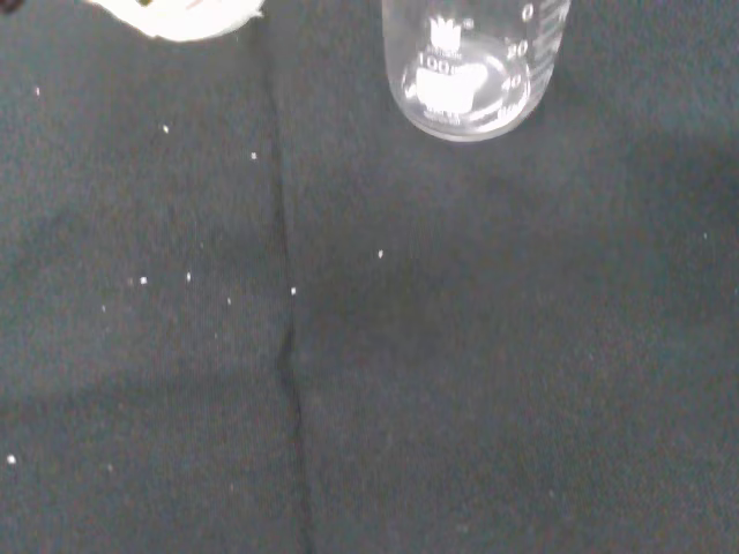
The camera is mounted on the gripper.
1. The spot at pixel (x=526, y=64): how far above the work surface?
Its height is 2.9 cm.
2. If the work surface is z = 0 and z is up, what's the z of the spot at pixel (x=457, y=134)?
Its height is 0.0 cm.
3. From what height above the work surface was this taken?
The camera is at 17.8 cm.
